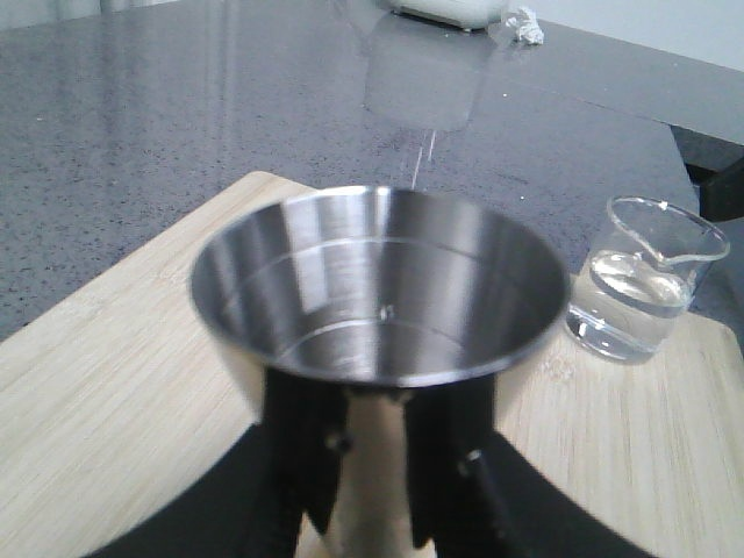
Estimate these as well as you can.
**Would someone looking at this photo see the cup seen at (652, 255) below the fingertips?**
No.

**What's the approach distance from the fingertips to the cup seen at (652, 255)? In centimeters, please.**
About 13 cm along the axis.

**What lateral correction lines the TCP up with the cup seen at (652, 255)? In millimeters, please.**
122 mm right, approximately.

